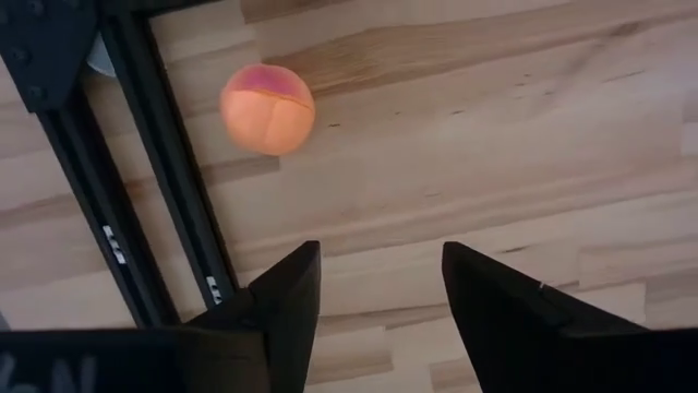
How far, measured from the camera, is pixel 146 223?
254 mm

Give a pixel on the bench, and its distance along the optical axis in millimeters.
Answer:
[491, 142], 238 millimeters

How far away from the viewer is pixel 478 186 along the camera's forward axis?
0.813 feet

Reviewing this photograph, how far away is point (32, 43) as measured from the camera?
0.197 m

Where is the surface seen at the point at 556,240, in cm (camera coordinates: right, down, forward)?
(15.3, 3.0, 26.1)

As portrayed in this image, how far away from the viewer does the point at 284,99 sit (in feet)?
0.617

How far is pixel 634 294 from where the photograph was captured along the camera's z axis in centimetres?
27.6

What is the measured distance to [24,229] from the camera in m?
0.252

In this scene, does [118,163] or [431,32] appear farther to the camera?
[118,163]

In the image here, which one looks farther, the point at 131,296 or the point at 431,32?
the point at 131,296

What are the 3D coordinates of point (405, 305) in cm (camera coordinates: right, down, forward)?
(4.2, 8.3, 27.8)

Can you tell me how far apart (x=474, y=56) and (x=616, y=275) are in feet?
0.664

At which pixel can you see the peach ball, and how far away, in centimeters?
[267,107], 18.7 centimeters

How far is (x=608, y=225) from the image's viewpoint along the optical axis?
0.846 feet

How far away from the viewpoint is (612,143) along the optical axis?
0.784 ft

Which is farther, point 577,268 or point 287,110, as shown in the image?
point 577,268

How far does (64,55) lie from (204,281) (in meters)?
0.160

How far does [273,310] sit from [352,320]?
23.0 cm

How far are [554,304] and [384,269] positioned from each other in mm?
204
